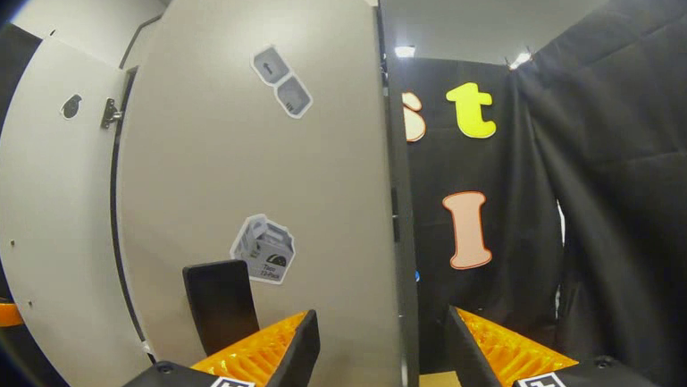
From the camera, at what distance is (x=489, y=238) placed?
3.162 feet

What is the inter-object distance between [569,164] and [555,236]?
0.32 m

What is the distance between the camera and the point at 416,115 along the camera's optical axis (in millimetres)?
1028

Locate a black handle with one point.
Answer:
(219, 305)

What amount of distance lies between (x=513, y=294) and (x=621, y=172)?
2.205ft

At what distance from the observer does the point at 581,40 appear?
0.59 metres

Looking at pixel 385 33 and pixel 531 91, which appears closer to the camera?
pixel 385 33

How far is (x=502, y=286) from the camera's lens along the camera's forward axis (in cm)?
94.1

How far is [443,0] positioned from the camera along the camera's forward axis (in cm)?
107.4

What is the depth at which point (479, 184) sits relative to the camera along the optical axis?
1.00 meters

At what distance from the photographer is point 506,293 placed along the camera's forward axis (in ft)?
3.06

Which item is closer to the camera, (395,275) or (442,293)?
(395,275)

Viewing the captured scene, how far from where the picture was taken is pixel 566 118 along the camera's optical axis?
29.95 inches

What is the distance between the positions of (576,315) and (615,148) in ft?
2.20

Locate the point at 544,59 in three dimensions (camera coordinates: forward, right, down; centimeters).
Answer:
(83.8, 81.0, -64.4)

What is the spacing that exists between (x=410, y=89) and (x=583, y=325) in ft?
4.03

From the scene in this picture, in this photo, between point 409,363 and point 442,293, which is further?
point 442,293

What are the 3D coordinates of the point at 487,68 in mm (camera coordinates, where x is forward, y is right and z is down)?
(1093, 655, -675)
